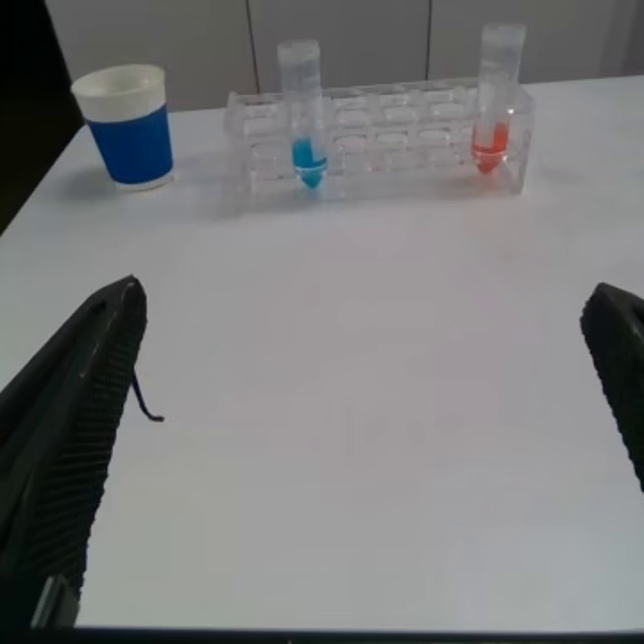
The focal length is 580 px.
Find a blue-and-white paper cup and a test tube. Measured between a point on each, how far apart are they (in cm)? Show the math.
Blue-and-white paper cup: at (118, 92), depth ≈ 50.8 cm
Test tube: at (297, 52), depth ≈ 43.6 cm
Offset across the image ≈ 16.0 cm
Depth offset = 50.8 − 43.6 = 7.2 cm
Distance = √(offset across the image² + depth offset²) = √(16.0² + 7.2²) = 17.5 cm
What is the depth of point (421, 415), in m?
0.309
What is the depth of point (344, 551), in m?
0.256
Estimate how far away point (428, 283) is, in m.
0.393
